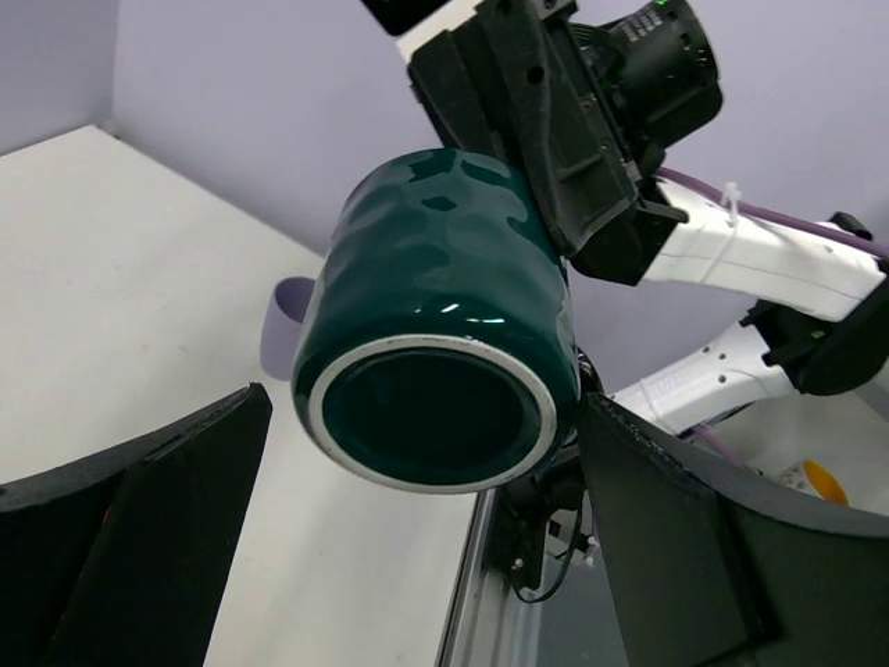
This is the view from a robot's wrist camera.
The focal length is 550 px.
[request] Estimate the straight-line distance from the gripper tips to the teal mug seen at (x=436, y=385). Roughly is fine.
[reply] 1 centimeter.
